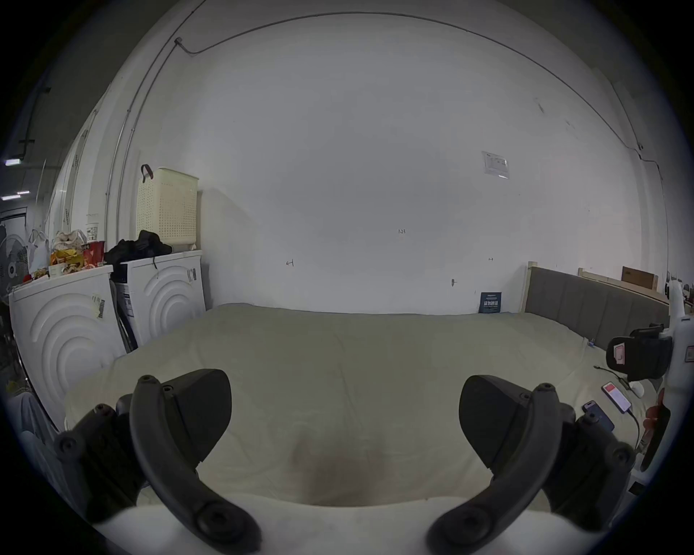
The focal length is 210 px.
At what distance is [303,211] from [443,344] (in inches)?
39.38

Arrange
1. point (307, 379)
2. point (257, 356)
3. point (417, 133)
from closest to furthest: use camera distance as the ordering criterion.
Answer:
point (307, 379), point (257, 356), point (417, 133)

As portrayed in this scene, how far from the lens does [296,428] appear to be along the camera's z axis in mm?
358

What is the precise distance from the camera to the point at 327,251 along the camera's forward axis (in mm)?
1164

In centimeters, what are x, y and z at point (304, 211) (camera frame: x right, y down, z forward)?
(-24.7, -38.7, 113.4)

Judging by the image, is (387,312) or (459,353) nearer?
(459,353)

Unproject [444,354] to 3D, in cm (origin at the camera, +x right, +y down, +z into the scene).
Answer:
(35.4, 28.0, 66.6)

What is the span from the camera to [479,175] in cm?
101.5

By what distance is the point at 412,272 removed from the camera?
3.770 ft

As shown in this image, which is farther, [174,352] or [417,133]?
[417,133]

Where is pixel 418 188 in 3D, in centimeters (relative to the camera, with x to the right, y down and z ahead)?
(40.9, -51.8, 106.7)

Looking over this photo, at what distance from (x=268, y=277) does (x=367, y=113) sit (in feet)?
3.953

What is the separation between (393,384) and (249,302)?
1076mm

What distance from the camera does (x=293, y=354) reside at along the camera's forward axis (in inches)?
26.24

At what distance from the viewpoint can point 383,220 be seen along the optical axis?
1.113 metres

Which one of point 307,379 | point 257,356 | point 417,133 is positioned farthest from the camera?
point 417,133

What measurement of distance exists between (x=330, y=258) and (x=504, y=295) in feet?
3.881

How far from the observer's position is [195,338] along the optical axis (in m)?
0.684

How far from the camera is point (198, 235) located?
1.206 metres

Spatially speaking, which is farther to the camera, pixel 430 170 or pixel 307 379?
pixel 430 170

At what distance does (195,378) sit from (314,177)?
121.9cm

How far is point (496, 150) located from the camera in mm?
965

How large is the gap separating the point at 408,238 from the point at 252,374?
3.307 feet
